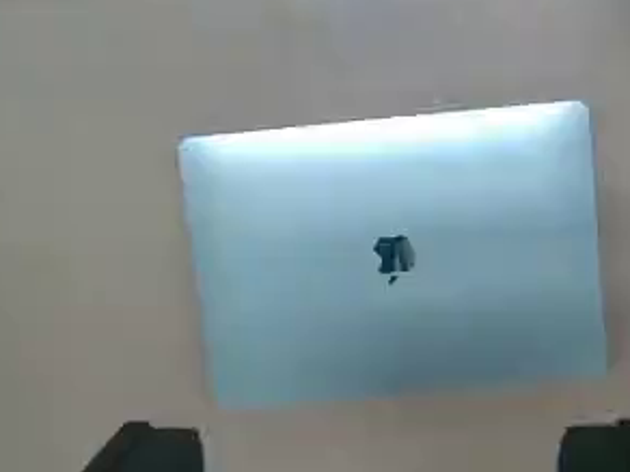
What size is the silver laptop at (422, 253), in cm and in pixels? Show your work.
Real size ≈ 30.3 cm
Edge pixels: (196, 273), (596, 238)
Apparent size = sqrt((596 - 196)^2 + (273 - 238)^2) = 402 px
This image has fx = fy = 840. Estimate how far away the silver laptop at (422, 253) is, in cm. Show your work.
Distance = focal length * real size / apparent size = 840 * 30.3 / 402 = 63.3 cm
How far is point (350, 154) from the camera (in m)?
0.617
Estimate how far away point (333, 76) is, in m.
0.617
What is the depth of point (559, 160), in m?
0.614
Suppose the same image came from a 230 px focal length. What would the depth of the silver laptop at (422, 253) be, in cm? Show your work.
Distance = focal length * real size / apparent size = 230 * 30.3 / 402 = 17.3 cm
